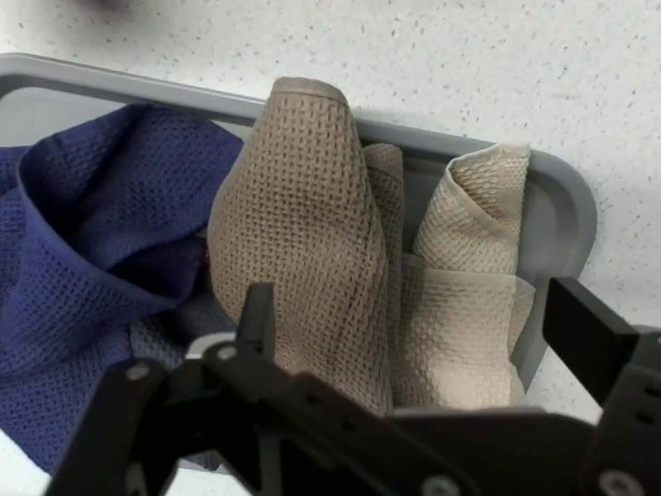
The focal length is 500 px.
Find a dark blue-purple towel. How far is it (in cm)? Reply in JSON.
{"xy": [69, 253], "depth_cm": 26.1}
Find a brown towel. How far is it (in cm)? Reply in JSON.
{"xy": [296, 232], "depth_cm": 25.7}
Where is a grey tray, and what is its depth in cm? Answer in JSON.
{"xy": [20, 95], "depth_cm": 31.0}
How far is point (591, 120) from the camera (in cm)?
31.3
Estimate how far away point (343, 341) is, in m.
0.256
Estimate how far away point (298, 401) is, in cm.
8.9
